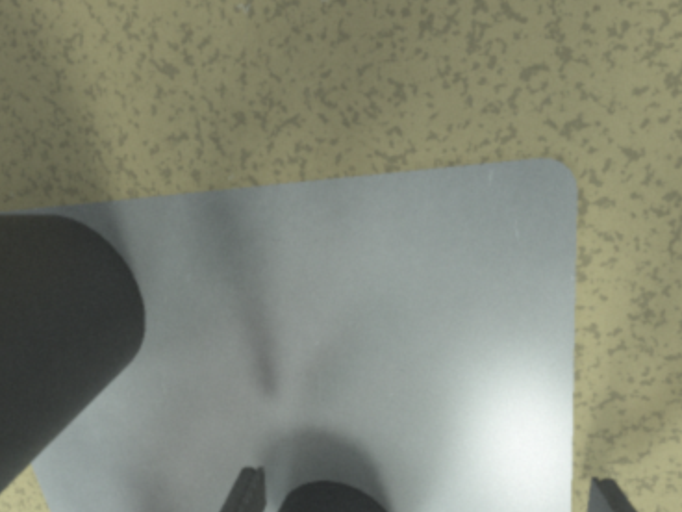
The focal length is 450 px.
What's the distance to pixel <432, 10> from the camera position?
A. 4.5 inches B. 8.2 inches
A

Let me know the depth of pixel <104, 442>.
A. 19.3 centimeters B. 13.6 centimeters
A

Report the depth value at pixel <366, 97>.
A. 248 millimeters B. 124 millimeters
B

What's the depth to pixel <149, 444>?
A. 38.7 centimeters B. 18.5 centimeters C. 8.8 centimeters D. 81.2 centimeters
B

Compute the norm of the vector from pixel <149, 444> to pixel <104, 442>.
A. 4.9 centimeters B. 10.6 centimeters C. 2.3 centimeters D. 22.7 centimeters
C

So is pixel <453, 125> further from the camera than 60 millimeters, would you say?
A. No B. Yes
B

